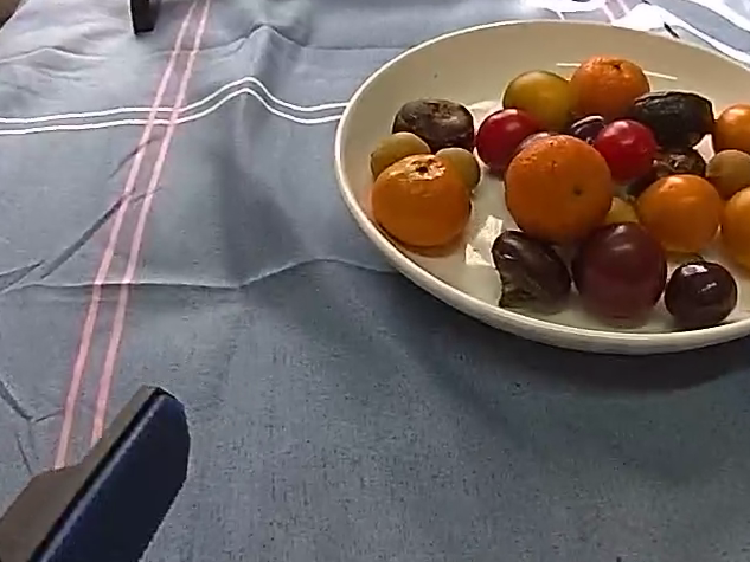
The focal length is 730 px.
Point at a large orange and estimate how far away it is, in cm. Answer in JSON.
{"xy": [557, 186], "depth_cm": 28.4}
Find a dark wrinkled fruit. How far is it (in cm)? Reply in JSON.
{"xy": [673, 115], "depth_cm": 35.9}
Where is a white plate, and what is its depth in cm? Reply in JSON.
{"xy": [442, 60], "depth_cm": 41.8}
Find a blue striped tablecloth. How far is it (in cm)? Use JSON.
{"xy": [371, 516], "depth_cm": 22.8}
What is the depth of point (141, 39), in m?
0.49
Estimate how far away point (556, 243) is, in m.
0.29
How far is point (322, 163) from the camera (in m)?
0.38
